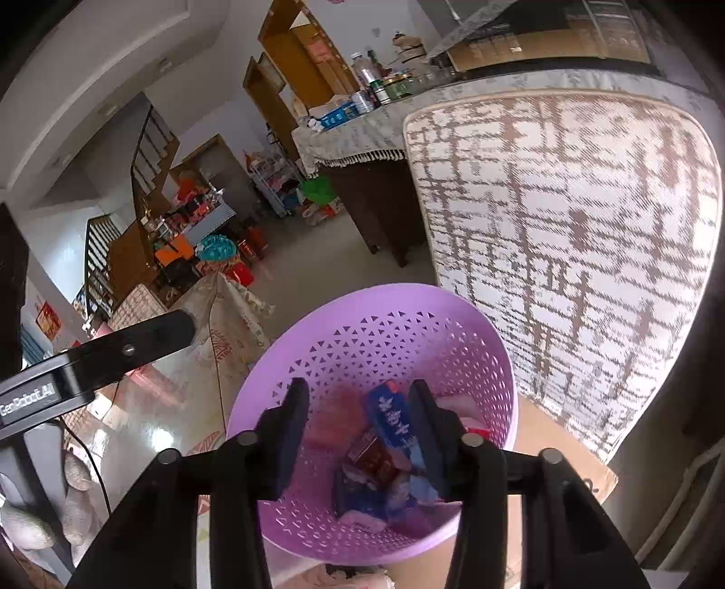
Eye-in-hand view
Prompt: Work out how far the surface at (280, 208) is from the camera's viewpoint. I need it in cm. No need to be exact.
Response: about 378 centimeters

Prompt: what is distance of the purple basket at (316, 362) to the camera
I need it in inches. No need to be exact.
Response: about 11 inches

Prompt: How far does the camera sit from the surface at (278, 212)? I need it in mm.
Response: about 3840 millimeters

